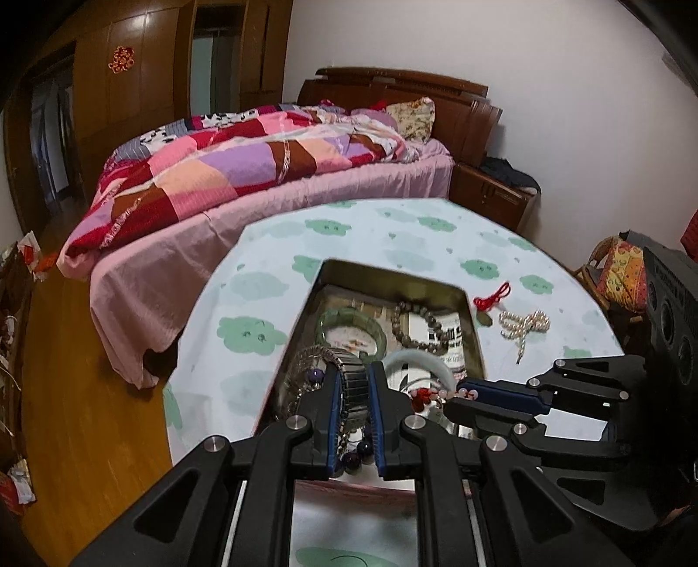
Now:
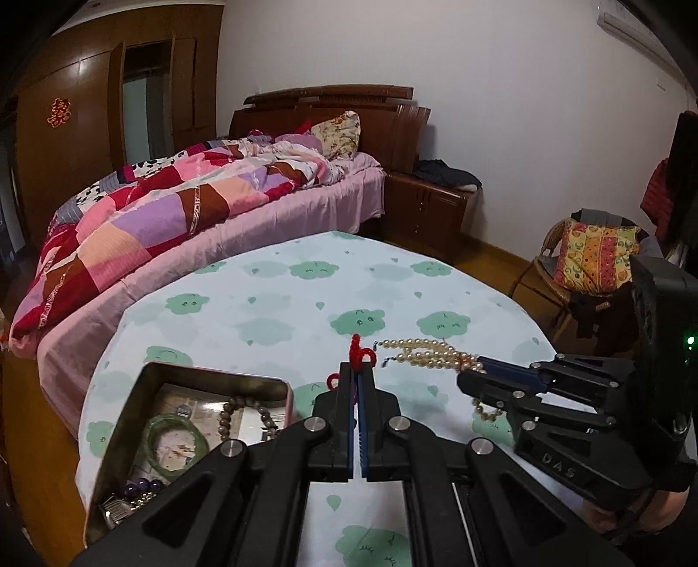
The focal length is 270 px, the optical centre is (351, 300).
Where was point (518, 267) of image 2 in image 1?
hidden
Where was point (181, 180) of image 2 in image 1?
[265, 133]
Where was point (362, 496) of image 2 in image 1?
hidden
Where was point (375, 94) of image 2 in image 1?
[451, 87]
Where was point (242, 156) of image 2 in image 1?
[321, 122]
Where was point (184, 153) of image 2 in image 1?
[255, 111]
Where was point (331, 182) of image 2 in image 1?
[407, 161]
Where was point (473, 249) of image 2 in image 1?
hidden
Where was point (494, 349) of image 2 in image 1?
[569, 312]
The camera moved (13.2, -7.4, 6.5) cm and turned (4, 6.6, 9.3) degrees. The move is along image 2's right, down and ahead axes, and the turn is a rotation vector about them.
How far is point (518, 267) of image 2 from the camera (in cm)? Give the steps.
Match in image 1: hidden, so can't triangulate
Depth by eye ~ 166.0 cm
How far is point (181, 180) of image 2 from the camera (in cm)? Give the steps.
Match in image 1: (265, 133)
Lens distortion: too large to triangulate
Depth by eye ~ 89.9 cm
